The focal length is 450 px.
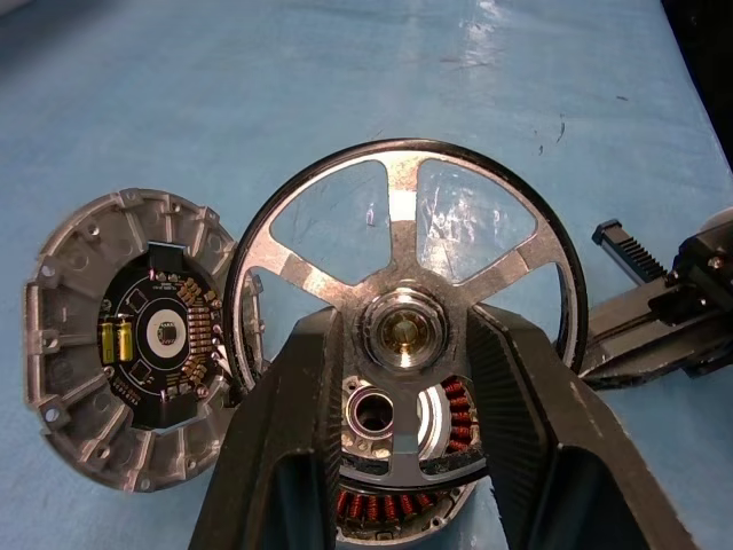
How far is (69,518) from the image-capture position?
0.599 ft

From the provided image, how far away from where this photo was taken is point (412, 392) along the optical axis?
0.099 m

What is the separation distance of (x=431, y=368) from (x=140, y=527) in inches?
6.11

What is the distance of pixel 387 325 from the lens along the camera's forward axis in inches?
3.89

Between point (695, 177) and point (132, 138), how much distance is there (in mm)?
430

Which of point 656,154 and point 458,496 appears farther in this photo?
point 656,154

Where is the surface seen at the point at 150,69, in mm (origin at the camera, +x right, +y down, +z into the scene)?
(-202, -196, 417)

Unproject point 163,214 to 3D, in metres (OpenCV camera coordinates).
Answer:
(-0.064, -0.020, 0.142)

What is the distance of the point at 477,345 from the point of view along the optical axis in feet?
0.294

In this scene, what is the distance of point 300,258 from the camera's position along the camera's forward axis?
0.334 ft

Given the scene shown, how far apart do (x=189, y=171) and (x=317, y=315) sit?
285mm

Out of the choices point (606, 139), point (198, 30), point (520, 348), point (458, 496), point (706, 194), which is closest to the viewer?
point (520, 348)

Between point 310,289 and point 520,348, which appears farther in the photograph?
point 310,289

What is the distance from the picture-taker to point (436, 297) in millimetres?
99

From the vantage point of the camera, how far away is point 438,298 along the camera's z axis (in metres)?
0.099

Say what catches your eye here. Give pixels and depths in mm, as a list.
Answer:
- spoked rotor [407, 311]: 98 mm

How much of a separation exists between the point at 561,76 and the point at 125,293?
41.9cm

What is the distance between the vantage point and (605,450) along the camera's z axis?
58mm
